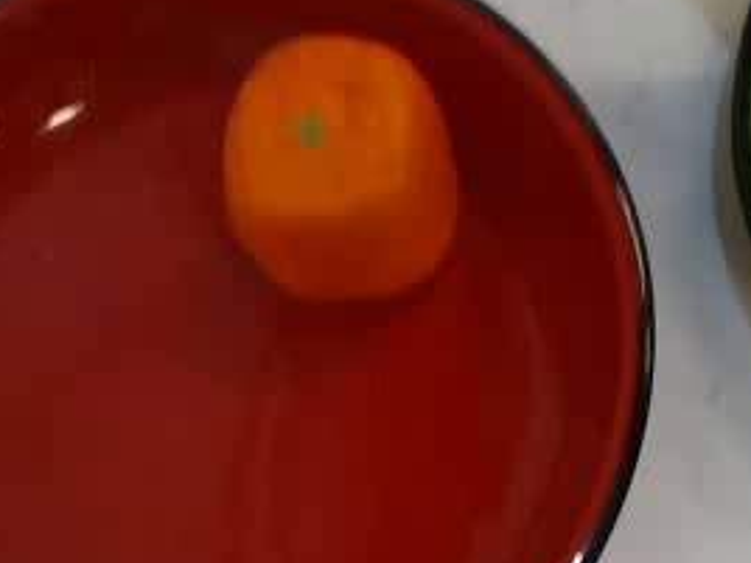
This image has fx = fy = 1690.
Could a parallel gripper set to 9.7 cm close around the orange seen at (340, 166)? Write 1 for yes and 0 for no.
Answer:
1
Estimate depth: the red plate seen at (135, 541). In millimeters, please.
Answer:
about 460 mm
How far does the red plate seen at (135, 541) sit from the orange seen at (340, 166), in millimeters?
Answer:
about 118 mm
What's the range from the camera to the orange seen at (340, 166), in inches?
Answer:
about 16.9 in
